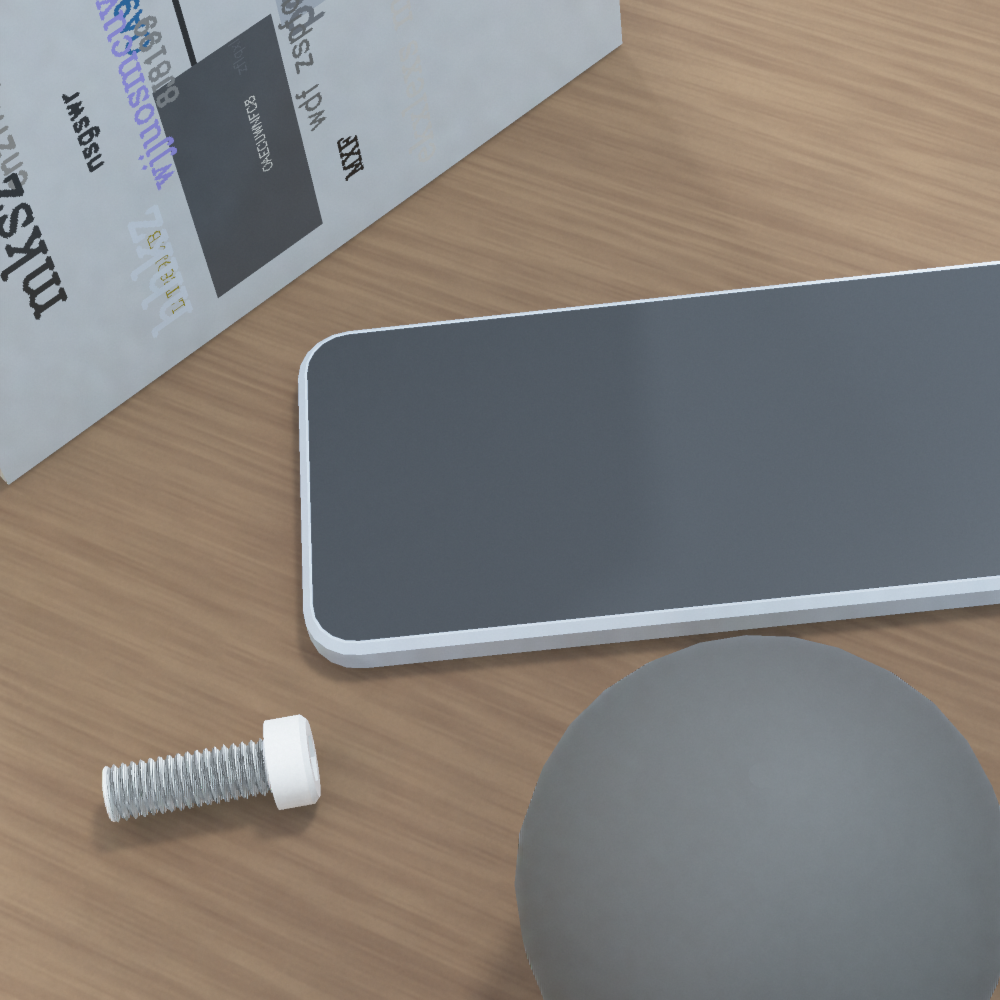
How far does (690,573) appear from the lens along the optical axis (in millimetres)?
414

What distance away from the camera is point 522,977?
15.17 inches

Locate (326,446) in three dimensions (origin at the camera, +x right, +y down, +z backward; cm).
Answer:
(-3.2, -1.0, -43.6)

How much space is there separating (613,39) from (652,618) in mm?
141

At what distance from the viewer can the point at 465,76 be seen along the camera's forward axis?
18.22 inches

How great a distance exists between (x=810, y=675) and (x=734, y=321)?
0.124 metres

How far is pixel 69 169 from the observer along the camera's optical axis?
40.3 cm

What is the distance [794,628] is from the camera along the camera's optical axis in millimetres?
415

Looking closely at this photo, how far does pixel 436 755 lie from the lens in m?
0.409

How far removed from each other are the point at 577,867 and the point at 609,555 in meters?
0.099

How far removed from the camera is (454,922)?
1.285ft

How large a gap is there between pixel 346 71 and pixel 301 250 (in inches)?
1.63

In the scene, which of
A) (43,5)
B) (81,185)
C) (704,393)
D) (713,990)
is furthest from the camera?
(704,393)

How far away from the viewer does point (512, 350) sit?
444 mm

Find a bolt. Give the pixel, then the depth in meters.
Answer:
(220, 774), 0.399 meters

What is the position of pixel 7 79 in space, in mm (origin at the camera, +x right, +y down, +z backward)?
(-80, -68, -380)

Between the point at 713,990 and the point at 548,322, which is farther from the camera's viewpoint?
the point at 548,322
